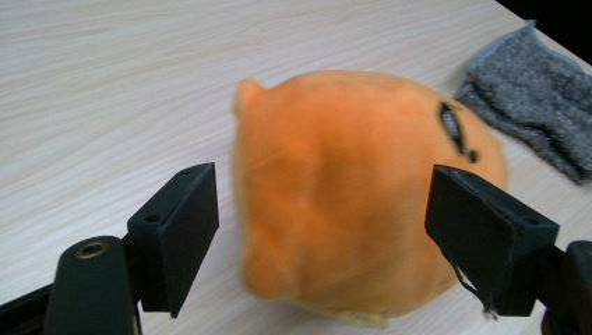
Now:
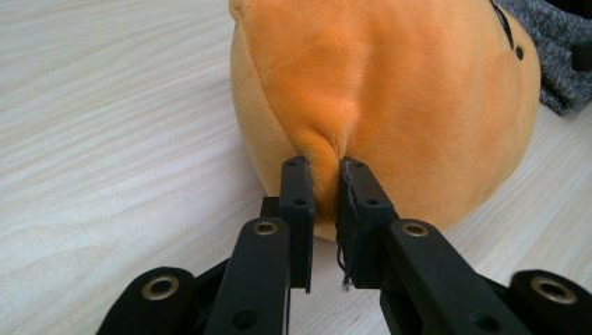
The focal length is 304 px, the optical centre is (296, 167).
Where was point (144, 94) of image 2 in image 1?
[169, 158]
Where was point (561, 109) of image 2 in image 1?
[579, 179]
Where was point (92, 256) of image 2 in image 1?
hidden
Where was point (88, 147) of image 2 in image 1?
[119, 208]
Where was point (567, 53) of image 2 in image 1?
[589, 119]
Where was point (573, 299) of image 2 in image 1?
on the gripper
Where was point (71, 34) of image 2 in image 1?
[117, 102]
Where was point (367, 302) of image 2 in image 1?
out of view
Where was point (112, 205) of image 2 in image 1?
hidden
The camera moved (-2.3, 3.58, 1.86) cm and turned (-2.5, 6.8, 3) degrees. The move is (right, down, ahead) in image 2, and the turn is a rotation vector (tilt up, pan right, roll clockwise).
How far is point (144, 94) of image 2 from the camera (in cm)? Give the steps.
Same point in image 1: (169, 158)
Lens distortion: small
With the camera's turn undone = (169, 158) rotated by (2.5, -6.8, -3) degrees = (123, 152)
Shift in y = 152 − 94 = 58 px
Pixels from centre = 152 − 167 = -15 px
Depth = (focal length × move down − pixels from centre × move ahead) ÷ shift = (304 × 3.58 − (-15) × 1.86) ÷ 58 = (1088.32 − (-27.9)) ÷ 58 = 1116.22 ÷ 58 = 19.2 cm
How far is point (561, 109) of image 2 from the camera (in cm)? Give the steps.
Same point in image 1: (579, 179)
Lens distortion: small
With the camera's turn undone = (579, 179) rotated by (2.5, -6.8, -3) degrees = (518, 153)
Shift in y = 153 − 109 = 44 px
Pixels from centre = 153 − 167 = -14 px
Depth = (focal length × move down − pixels from centre × move ahead) ÷ shift = (304 × 3.58 − (-14) × 1.86) ÷ 44 = (1088.32 − (-26.04)) ÷ 44 = 1114.36 ÷ 44 = 25.3 cm
